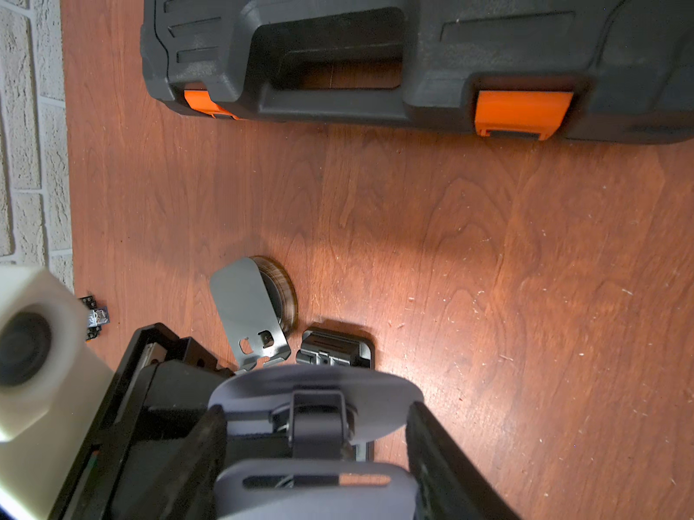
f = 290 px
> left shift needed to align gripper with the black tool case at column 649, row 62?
nope
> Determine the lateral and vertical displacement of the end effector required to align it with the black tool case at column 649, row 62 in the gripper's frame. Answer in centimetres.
11 to the right, 10 up
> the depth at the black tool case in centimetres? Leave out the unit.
10
